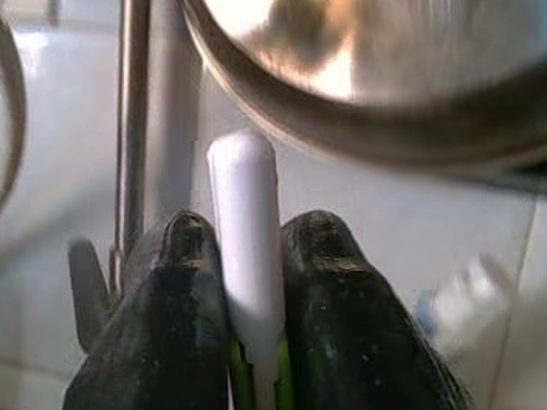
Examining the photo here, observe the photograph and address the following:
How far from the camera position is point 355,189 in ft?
1.184

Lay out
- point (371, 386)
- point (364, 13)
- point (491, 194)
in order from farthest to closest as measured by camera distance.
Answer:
point (491, 194) > point (364, 13) > point (371, 386)

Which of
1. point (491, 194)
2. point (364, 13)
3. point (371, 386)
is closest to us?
point (371, 386)

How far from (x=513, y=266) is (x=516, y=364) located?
5.7cm

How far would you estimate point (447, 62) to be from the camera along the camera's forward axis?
0.263 meters

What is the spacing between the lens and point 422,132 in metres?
0.291

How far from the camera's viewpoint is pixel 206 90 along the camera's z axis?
0.361 meters

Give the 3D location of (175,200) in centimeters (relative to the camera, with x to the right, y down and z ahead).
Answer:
(-6.0, -0.3, 37.6)

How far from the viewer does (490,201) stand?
1.162 ft

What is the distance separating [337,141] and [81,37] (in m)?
0.171

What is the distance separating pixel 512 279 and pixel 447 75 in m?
0.147

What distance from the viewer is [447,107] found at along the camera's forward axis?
0.899 feet

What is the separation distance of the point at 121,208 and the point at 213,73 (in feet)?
0.303

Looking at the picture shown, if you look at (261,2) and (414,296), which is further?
(414,296)

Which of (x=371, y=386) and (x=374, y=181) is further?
(x=374, y=181)

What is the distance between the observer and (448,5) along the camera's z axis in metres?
0.259

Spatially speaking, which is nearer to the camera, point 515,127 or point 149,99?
point 515,127

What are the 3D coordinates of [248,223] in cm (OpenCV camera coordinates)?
(-0.3, 0.2, 7.3)

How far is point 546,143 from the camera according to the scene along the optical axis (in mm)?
287

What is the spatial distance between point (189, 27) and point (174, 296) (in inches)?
11.76

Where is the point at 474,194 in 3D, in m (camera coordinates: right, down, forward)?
(0.106, -0.006, 0.354)

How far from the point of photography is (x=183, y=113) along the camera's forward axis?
1.198 ft
